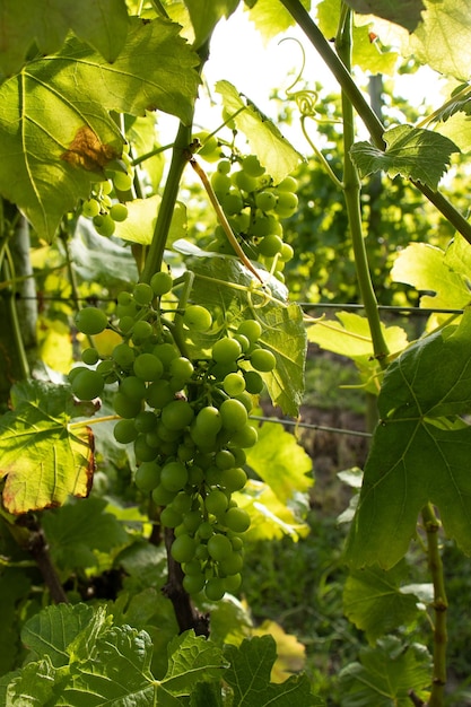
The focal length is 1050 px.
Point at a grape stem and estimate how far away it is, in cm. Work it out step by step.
Position in the image: (223, 217)
Edges: (191, 155), (262, 284)
Size in pixels = √((262 - 191)² + (284 - 155)²) = 147 px
Physical size ≈ 7.7 cm
Distance from the camera = focal length × physical size / size in pixels = 1050 × 7.7 / 147 = 55.0 cm
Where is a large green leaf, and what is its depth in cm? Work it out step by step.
Position in the image: (270, 314)
Edges: (175, 244), (302, 395)
Size in pixels = √((302 - 175)² + (395 - 244)²) = 197 px
Physical size ≈ 10.1 cm
Distance from the camera = focal length × physical size / size in pixels = 1050 × 10.1 / 197 = 53.8 cm
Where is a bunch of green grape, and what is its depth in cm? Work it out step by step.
Position in the image: (182, 424)
Edges: (146, 284), (227, 591)
Size in pixels = √((227 - 146)² + (591 - 284)²) = 318 px
Physical size ≈ 14.8 cm
Distance from the camera = focal length × physical size / size in pixels = 1050 × 14.8 / 318 = 48.9 cm
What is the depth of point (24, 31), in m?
0.419
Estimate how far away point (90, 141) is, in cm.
51.0
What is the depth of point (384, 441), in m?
0.552
